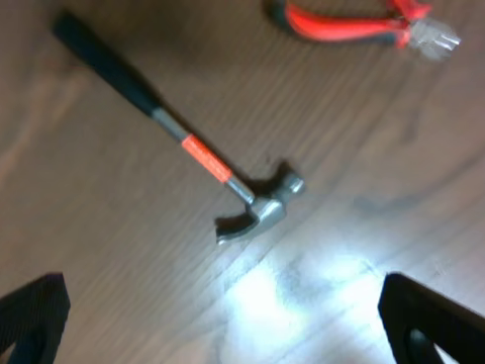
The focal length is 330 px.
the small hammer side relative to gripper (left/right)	right
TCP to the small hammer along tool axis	5 in
